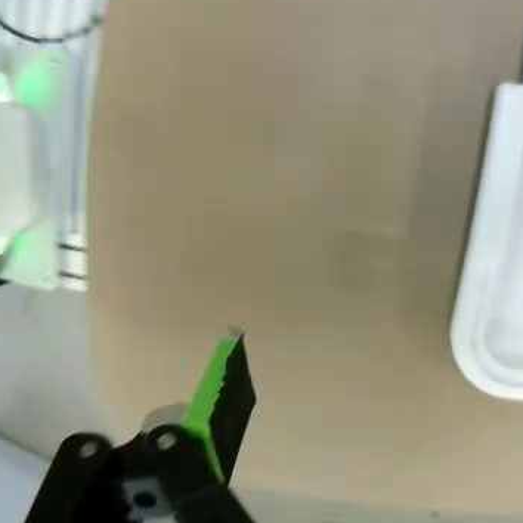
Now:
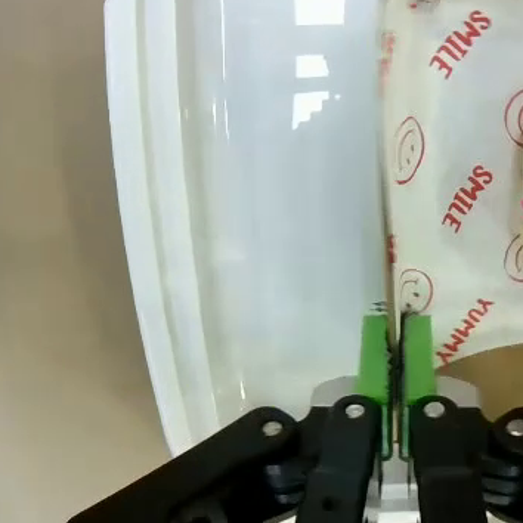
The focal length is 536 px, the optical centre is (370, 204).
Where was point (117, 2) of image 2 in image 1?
[513, 91]
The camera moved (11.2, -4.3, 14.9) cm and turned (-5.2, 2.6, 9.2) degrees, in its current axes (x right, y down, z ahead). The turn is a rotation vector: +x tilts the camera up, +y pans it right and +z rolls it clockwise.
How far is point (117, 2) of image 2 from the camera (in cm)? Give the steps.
Same point in image 1: (513, 91)
Lens distortion: too large to triangulate
Depth ≈ 11.5 cm
